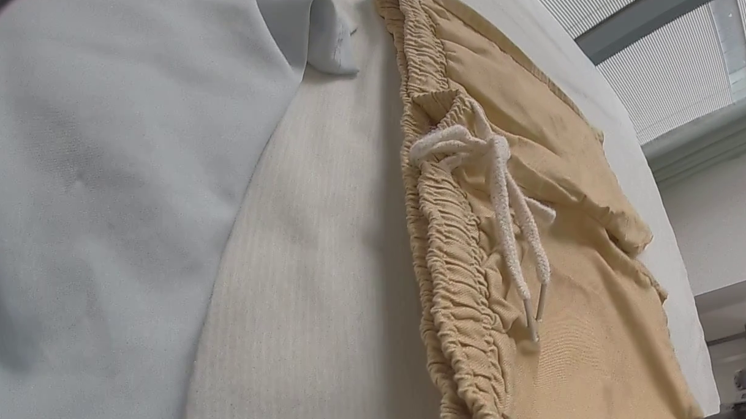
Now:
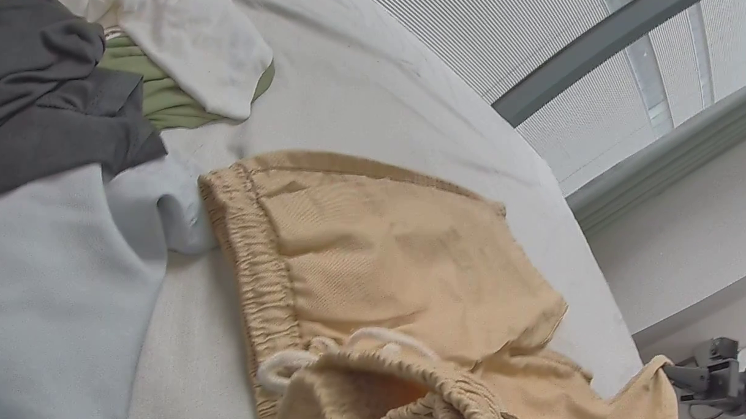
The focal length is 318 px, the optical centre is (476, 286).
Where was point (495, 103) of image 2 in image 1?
[576, 39]
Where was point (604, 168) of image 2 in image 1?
[680, 123]
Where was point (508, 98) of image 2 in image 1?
[588, 37]
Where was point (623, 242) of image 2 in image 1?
[691, 201]
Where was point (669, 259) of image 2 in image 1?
[735, 228]
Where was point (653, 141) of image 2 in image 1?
[734, 101]
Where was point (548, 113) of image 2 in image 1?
[628, 57]
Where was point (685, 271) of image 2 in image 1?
out of view
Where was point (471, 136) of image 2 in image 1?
[561, 60]
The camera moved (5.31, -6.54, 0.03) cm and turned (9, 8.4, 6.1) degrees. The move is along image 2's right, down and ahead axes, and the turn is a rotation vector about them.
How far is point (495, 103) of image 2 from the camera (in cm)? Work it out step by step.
Match in image 1: (576, 39)
Lens distortion: too large to triangulate
Depth by eye: about 135.6 cm
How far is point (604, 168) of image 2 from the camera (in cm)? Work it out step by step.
Match in image 1: (680, 123)
Lens distortion: too large to triangulate
Depth by eye: about 176.9 cm
